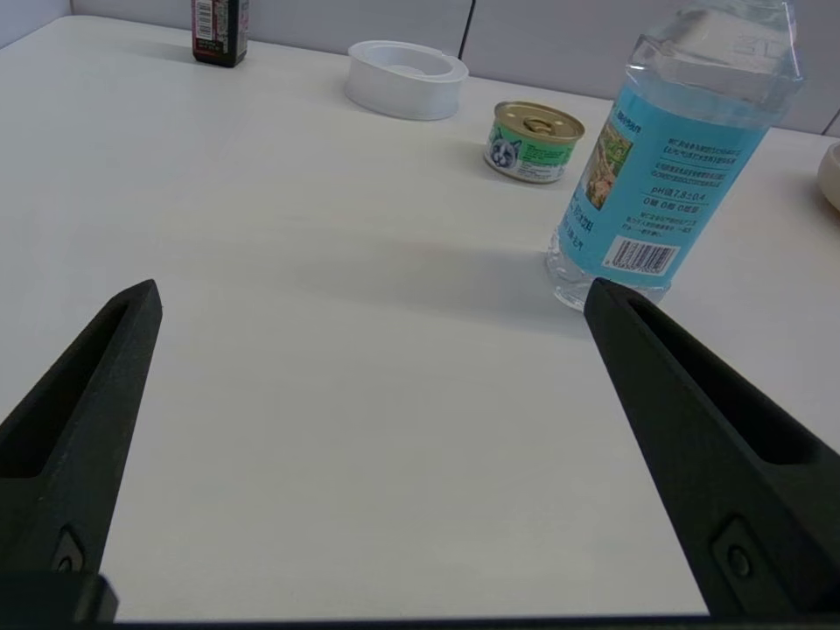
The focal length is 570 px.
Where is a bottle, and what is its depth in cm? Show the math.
Location: (671, 157)
Endpoints: (611, 110), (730, 188)
Span in the image = sqrt((730 - 611)**2 + (188 - 110)**2) = 142 px
Actual span ~ 6.1 cm
Distance from the camera = focal length * actual span / span in the image = 570 * 6.1 / 142 = 24.5 cm
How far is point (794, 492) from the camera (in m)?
0.07
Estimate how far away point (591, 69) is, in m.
0.59
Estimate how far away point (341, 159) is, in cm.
40.2
